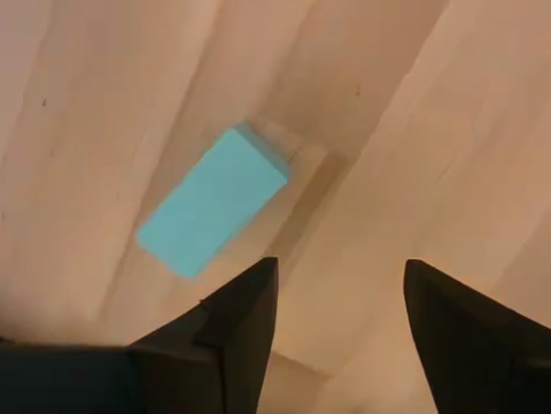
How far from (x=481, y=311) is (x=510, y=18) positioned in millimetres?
149

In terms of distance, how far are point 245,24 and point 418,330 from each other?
0.465 ft

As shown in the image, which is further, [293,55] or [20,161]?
[20,161]

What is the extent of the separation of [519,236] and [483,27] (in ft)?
0.336

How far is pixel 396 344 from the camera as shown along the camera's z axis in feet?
0.647

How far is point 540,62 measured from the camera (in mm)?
158

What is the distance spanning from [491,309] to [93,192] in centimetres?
17.8

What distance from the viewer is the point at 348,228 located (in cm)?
18.3

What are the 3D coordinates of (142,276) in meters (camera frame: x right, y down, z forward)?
(-0.068, 0.036, 0.197)

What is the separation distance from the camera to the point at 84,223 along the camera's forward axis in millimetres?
192

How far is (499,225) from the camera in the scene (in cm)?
17.8

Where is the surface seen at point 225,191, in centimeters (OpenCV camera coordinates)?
(-2.0, -0.6, 15.2)

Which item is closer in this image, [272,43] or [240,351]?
[240,351]

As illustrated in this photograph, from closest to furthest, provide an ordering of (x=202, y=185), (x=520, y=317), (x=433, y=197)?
(x=520, y=317), (x=202, y=185), (x=433, y=197)

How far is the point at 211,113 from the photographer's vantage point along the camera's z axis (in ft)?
0.573

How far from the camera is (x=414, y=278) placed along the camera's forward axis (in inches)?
3.60

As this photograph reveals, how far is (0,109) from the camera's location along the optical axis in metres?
0.181

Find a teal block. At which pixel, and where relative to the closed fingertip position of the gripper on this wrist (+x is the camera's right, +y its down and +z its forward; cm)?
[211,201], offset (-4.6, -2.2, 4.6)
